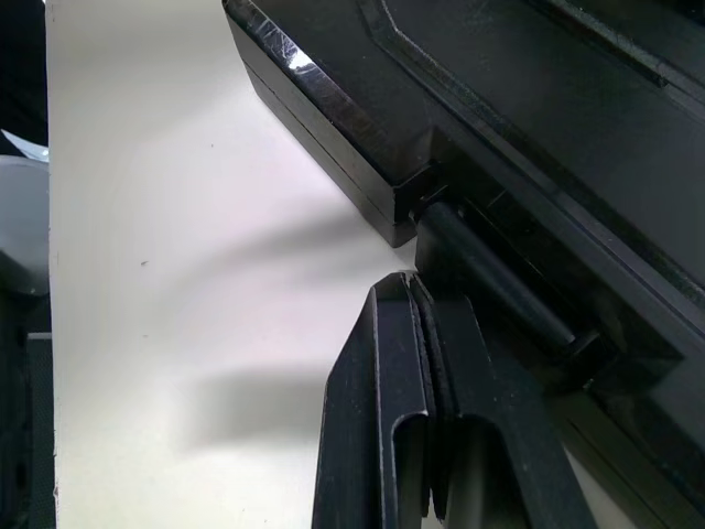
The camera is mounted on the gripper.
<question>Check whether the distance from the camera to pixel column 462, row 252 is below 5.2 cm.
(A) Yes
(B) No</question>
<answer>B</answer>
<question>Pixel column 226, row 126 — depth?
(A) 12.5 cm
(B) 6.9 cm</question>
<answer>A</answer>
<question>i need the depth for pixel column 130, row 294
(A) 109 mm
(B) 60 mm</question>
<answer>A</answer>
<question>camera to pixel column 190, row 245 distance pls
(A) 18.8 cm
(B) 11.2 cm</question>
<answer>B</answer>
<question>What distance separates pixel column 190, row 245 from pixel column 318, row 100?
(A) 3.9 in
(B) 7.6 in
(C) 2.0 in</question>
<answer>C</answer>
